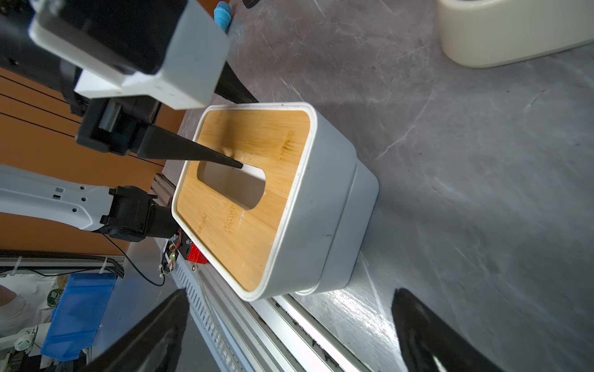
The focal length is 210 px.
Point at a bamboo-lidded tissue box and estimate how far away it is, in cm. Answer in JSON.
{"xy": [275, 219], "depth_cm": 13.3}
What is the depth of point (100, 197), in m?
0.36
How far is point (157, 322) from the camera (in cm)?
7.4
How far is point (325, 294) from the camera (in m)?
0.23
